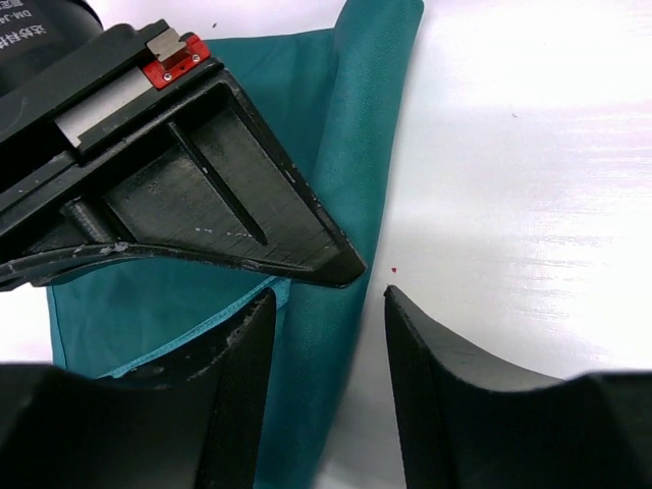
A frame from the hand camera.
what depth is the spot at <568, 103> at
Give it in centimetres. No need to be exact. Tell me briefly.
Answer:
In this image, the depth of the spot at <568, 103> is roughly 14 cm.
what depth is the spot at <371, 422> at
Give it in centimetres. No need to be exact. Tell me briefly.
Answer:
In this image, the depth of the spot at <371, 422> is roughly 15 cm.
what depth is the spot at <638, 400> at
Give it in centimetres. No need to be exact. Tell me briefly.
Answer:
In this image, the depth of the spot at <638, 400> is roughly 3 cm.
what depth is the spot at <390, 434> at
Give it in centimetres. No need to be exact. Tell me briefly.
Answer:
In this image, the depth of the spot at <390, 434> is roughly 14 cm.
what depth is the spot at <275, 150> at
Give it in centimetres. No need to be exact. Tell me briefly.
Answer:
In this image, the depth of the spot at <275, 150> is roughly 13 cm.
